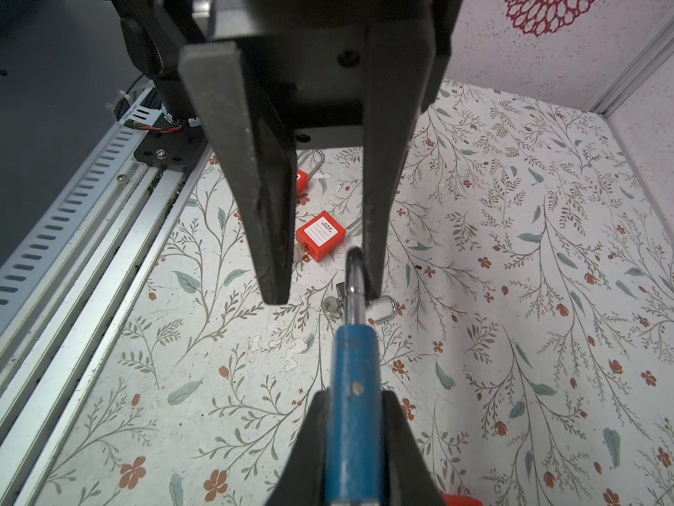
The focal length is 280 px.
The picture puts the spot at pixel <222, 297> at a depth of 0.30 meters.
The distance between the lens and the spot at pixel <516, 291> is 0.34 meters.
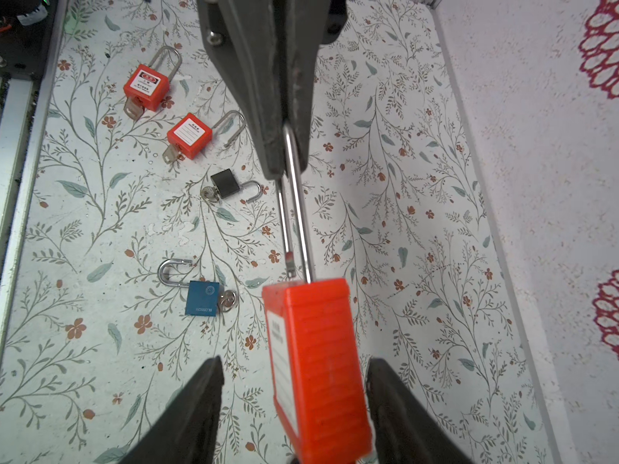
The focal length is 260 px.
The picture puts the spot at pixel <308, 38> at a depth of 0.08 meters.
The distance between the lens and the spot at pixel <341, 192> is 0.42 meters.
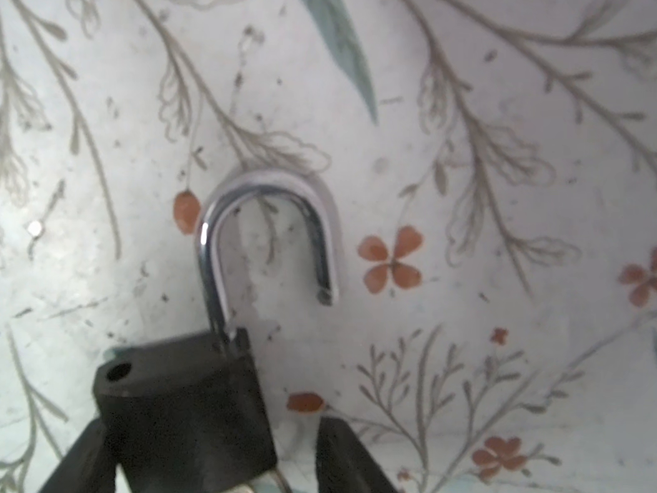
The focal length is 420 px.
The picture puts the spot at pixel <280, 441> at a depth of 0.10 meters.
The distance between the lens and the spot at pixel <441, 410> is 0.11 meters.
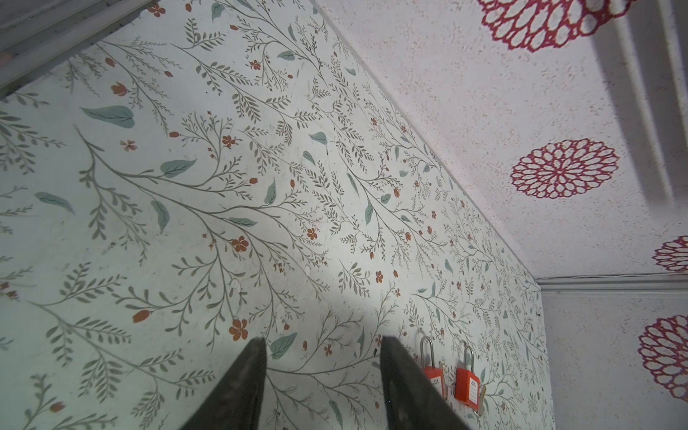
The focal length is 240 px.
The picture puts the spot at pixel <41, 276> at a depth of 0.16 meters.
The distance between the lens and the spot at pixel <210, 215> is 0.24 meters.
